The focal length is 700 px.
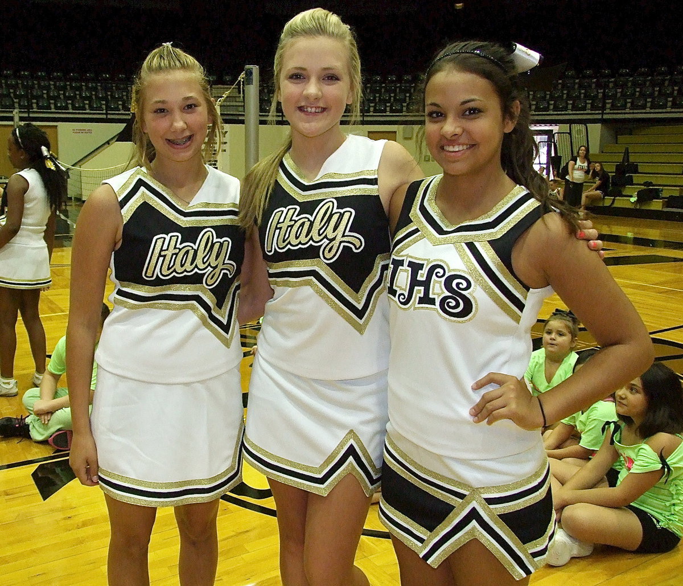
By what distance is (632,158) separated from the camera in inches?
641

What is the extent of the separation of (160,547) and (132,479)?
3.59 ft

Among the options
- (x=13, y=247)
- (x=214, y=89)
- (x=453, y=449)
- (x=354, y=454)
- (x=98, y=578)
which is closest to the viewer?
(x=453, y=449)

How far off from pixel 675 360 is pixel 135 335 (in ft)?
14.2

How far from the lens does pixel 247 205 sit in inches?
68.0

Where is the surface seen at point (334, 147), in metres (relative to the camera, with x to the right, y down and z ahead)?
(-0.02, -0.35, 1.71)

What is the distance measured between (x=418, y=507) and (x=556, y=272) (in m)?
0.56

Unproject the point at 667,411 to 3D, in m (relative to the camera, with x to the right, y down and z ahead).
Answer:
(1.22, 0.44, 2.64)

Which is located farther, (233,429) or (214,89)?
(214,89)

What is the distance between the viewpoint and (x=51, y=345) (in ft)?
17.1

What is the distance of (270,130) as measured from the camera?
8492 millimetres

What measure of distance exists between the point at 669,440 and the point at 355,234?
66.6 inches

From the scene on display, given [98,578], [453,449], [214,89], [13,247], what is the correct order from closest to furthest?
[453,449], [98,578], [13,247], [214,89]

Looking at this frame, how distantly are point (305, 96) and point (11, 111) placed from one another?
1630 centimetres

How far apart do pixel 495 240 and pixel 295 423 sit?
647 millimetres

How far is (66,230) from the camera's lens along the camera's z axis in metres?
11.5

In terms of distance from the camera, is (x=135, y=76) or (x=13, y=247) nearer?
(x=135, y=76)

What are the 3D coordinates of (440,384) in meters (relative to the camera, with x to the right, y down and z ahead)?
(0.19, 0.18, 1.38)

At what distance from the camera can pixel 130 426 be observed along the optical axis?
167cm

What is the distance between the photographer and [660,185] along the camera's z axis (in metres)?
14.9

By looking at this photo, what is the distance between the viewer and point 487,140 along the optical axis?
4.47ft

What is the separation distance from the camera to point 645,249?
1013 centimetres

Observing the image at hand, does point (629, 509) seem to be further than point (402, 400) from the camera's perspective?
Yes
